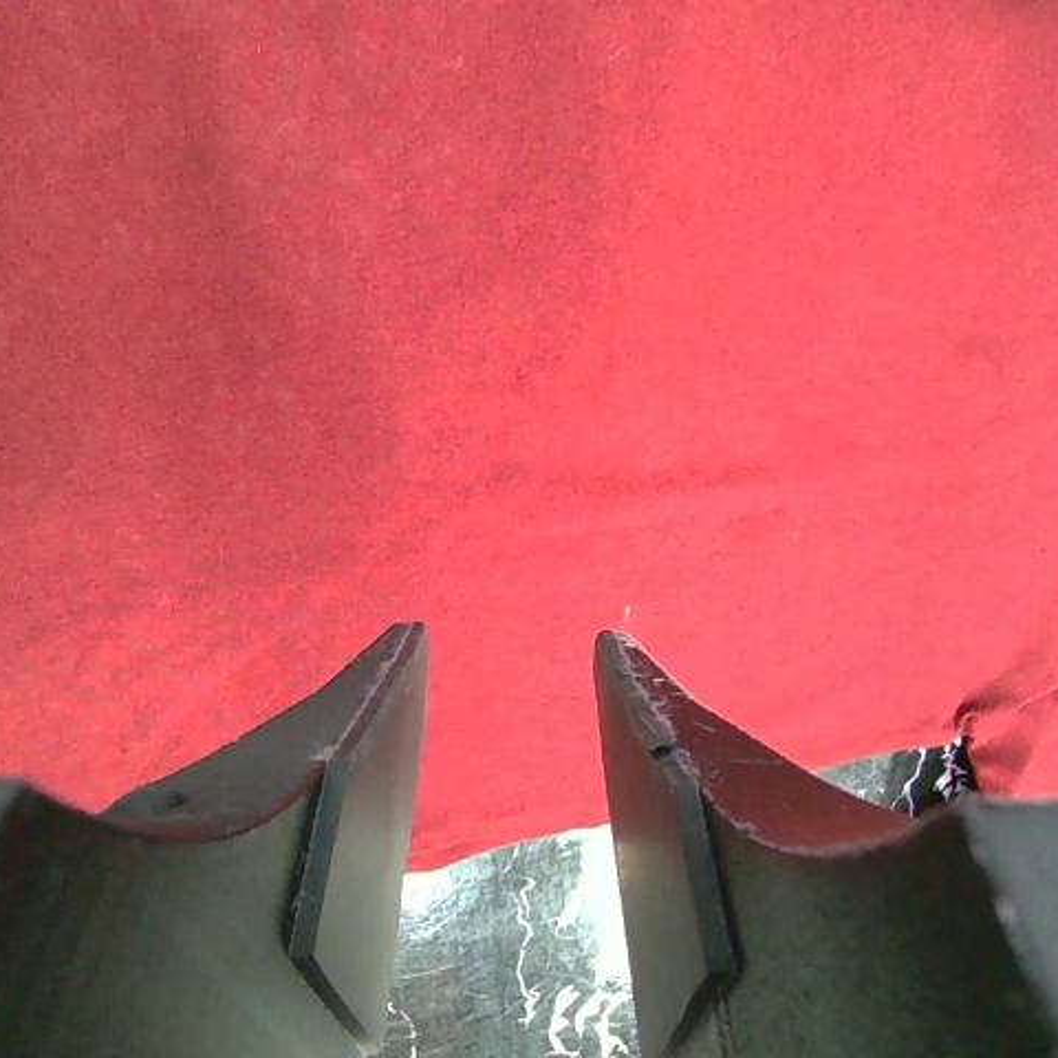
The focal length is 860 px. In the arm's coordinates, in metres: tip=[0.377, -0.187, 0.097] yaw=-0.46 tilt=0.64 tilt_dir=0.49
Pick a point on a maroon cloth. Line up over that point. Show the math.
Maroon cloth: at (519, 331)
Going straight down, the gripper lands at: (383, 506)
Error right in the image ≈ 0.036 m
Error up in the image ≈ 0.042 m
Image right, in the arm's axes = (cos(yaw), sin(yaw)) = (cos(-0.46), sin(-0.46)) = (0.896, -0.444)
Image up, in the arm's axes = (-sin(yaw), cos(yaw)) = (0.444, 0.896)
Move = error right × image right + error up × image up = 0.036 × (0.896, -0.444) + 0.042 × (0.444, 0.896) = (0.051, 0.022) m
Target = tip + move = (0.377, -0.187) + (0.051, 0.022) = (0.428, -0.165) m
Distance to move = √(0.051² + 0.022²) = 0.056 m
Lined up to begin with (within 0.02 m)? 0.056 ≥ 0.02, so no
